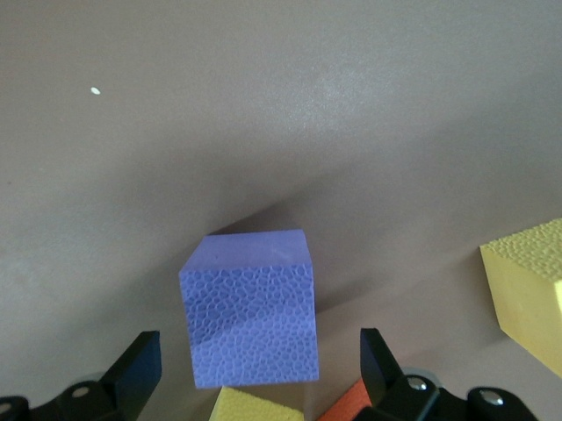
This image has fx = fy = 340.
Q1. So is the yellow cube at [234, 405] left of the fingers, or right of them?
A1. Left

Q2. Which horizontal and vertical shift centers the end effector on the block at [247, 284]?
A2. 0.6 centimetres to the left, then 2.7 centimetres up

Q3. For alignment with the yellow cube at [234, 405], how much vertical motion in the tool frame does the gripper need?
A3. 7.3 centimetres down

